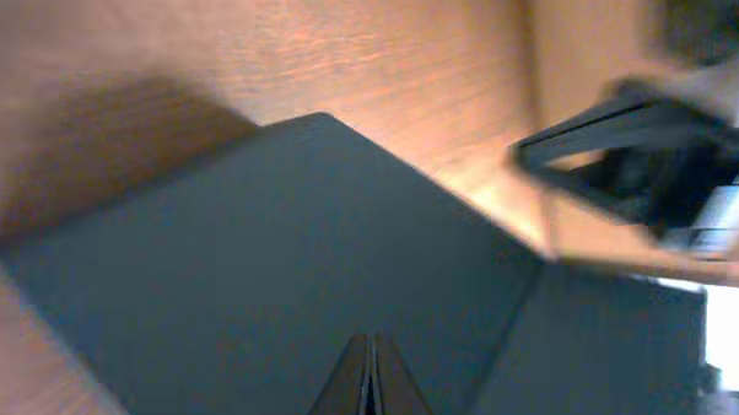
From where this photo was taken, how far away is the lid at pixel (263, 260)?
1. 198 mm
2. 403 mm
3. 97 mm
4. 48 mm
1
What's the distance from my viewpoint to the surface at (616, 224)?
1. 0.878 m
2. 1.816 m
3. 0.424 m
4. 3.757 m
1
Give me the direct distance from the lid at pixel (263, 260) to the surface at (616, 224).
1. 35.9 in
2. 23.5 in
1
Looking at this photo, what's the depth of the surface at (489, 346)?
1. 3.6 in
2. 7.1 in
2
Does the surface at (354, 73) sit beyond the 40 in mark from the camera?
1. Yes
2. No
2
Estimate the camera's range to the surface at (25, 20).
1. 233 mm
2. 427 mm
1
